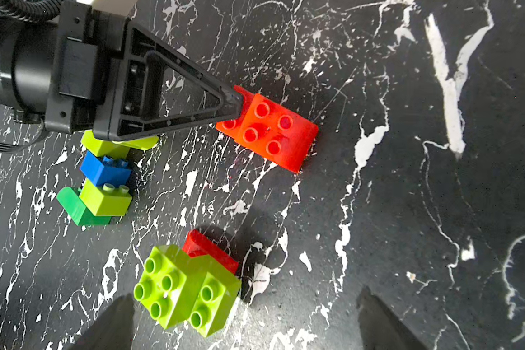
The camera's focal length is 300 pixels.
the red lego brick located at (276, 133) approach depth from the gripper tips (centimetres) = 11.2
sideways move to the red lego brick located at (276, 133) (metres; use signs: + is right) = 0.017
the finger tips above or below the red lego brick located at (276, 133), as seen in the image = below
